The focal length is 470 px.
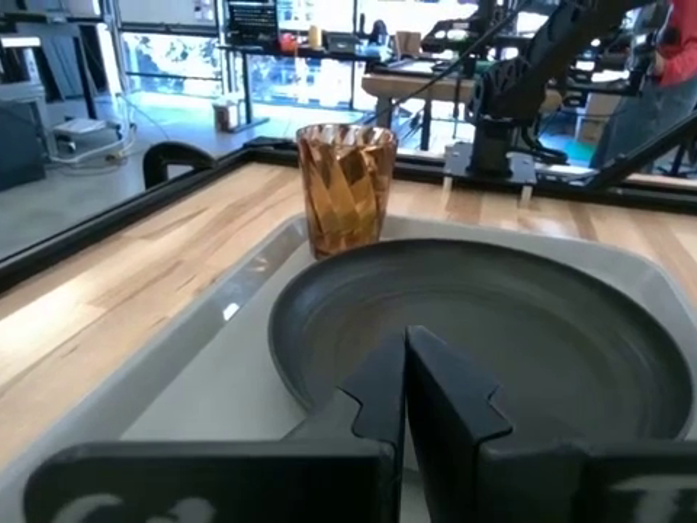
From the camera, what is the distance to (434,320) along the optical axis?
34.6cm

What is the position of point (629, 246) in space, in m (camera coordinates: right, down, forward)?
(0.311, -0.017, 0.511)

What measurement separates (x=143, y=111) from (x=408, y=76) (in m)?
3.446

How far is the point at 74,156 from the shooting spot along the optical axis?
3.618 meters

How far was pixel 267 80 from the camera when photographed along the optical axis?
4373 mm

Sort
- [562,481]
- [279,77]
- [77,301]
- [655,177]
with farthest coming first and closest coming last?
[279,77] → [655,177] → [77,301] → [562,481]

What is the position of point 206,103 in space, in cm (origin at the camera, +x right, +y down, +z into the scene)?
(-138.1, -153.8, 462.9)

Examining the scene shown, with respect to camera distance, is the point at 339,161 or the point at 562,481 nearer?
the point at 562,481

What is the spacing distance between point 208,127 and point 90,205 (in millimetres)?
1629

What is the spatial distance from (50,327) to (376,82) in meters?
1.893

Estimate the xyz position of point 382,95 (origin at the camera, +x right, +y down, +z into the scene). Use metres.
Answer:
(0.149, -0.722, 2.049)

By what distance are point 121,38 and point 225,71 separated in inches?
40.40

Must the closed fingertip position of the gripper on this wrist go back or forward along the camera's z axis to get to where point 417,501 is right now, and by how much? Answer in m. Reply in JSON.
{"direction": "forward", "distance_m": 0.116}

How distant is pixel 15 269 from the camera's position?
408mm

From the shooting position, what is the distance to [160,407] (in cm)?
27.7

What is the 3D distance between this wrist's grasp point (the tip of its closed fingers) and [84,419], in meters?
0.206

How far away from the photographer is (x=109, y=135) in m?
3.837

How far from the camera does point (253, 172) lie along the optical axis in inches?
28.46

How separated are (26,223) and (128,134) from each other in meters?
1.499

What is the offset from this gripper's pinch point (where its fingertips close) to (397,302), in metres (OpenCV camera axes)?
(0.025, 0.011, 0.250)

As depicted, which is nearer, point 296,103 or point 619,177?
point 619,177

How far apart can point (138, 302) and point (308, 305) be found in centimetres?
15.3

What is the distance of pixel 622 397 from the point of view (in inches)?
10.78

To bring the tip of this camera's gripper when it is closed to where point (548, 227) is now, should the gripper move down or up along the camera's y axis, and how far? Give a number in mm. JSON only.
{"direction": "up", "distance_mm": 61}

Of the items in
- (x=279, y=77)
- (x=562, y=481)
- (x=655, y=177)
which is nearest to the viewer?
(x=562, y=481)

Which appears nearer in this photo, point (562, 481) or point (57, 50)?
point (562, 481)

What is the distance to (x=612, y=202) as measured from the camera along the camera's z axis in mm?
627
